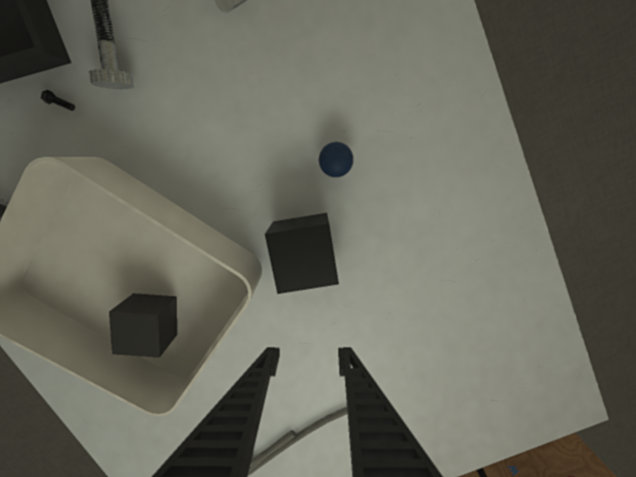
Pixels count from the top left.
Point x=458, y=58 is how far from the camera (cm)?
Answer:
~26.3cm
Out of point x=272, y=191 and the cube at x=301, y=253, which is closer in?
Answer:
The cube at x=301, y=253
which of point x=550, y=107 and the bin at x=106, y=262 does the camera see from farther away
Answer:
Point x=550, y=107
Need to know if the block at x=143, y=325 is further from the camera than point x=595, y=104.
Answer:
No
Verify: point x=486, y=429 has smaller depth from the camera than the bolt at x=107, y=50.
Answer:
No
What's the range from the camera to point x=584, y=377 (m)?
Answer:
~0.338m
